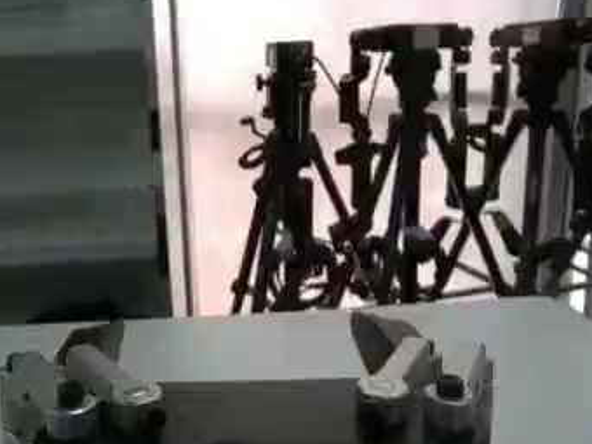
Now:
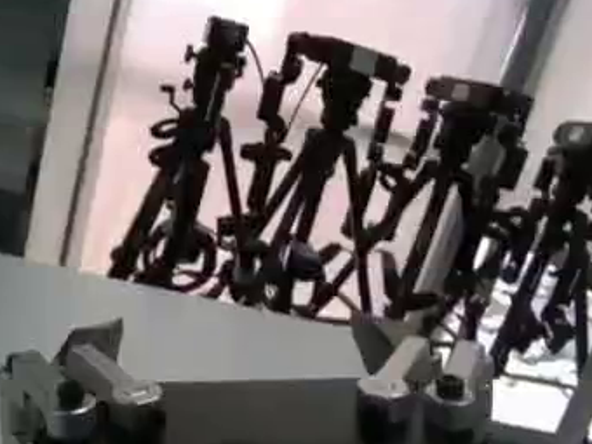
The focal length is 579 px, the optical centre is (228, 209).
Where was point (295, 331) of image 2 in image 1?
[477, 314]
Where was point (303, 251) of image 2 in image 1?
[416, 234]
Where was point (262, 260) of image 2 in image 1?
[381, 254]
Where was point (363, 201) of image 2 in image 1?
[460, 168]
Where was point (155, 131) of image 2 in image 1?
[243, 162]
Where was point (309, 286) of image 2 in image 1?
[431, 265]
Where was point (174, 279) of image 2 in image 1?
[303, 296]
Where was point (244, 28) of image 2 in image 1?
[308, 44]
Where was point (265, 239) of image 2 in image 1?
[377, 233]
